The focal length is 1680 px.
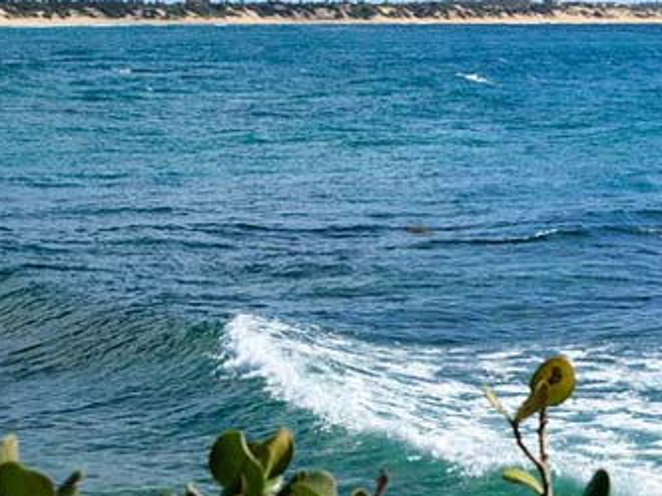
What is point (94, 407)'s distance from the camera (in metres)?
10.4

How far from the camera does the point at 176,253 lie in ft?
53.1

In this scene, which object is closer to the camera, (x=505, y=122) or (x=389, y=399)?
(x=389, y=399)

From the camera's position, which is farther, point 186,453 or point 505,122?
point 505,122

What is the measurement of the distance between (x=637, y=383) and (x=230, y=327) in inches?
126

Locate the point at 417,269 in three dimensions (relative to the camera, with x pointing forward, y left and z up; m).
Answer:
(15.01, -0.77, -0.19)

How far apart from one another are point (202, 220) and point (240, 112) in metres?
20.1

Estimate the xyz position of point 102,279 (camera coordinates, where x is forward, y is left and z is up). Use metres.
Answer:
(14.53, 1.96, -0.27)

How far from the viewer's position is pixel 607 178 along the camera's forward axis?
2364 cm

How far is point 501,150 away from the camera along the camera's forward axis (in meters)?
28.4

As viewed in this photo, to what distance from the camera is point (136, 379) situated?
36.6ft

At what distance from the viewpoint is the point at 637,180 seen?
2337 cm

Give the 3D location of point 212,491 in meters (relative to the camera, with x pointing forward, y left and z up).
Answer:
(8.09, 0.56, -1.16)

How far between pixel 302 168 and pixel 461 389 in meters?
14.4

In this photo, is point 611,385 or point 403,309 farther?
point 403,309

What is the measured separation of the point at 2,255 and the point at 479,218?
561 cm

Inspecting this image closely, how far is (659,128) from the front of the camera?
3436cm

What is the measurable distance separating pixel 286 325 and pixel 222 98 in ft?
107

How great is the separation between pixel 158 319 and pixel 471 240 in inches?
199

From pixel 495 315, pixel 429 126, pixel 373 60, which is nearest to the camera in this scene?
pixel 495 315

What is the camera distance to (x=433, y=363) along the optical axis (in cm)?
1132

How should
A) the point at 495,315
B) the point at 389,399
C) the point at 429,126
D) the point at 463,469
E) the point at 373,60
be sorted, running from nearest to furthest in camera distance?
1. the point at 463,469
2. the point at 389,399
3. the point at 495,315
4. the point at 429,126
5. the point at 373,60

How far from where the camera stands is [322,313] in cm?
1306
